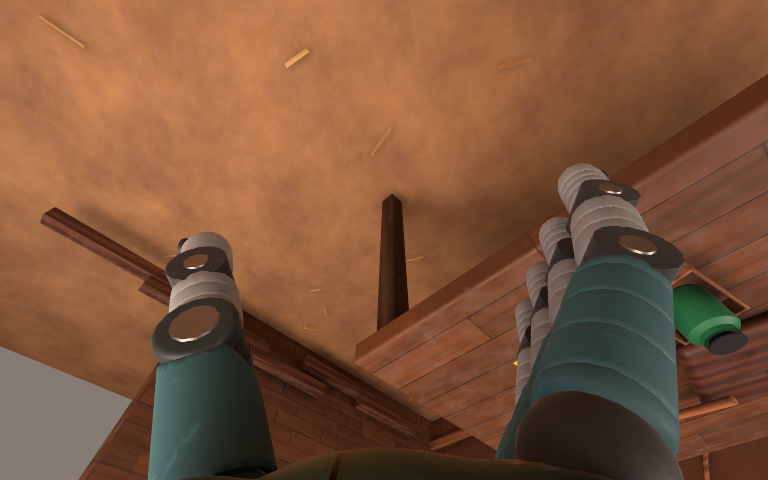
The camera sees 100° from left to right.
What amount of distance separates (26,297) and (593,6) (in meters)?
2.586

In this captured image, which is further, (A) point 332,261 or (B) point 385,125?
(A) point 332,261

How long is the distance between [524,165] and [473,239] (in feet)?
1.142

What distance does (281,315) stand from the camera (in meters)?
1.621

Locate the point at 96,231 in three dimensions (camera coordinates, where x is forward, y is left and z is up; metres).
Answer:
(1.229, 1.085, 0.032)

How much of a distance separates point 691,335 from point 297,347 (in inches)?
62.05

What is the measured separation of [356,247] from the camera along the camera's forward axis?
138.3cm

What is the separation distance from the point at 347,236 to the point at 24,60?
1.155m

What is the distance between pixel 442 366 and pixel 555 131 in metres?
0.893

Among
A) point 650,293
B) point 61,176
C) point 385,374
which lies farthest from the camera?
point 61,176

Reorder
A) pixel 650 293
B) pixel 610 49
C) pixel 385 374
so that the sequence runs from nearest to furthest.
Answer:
pixel 650 293 → pixel 385 374 → pixel 610 49

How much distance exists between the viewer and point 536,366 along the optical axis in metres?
0.081

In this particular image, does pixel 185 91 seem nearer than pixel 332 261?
Yes

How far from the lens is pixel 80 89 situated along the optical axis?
1.051 metres

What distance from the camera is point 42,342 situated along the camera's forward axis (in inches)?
69.54

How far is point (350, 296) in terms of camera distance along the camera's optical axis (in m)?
1.542

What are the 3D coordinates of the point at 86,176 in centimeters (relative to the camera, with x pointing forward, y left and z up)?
(122.0, 111.4, 23.8)

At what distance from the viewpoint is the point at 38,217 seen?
1.324 metres

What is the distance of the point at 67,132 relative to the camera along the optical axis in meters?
1.129

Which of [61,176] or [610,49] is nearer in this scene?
[610,49]

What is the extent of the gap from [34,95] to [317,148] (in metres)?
0.923

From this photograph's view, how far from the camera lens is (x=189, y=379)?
0.079m

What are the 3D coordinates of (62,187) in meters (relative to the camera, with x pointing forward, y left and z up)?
(1.247, 1.231, 0.201)
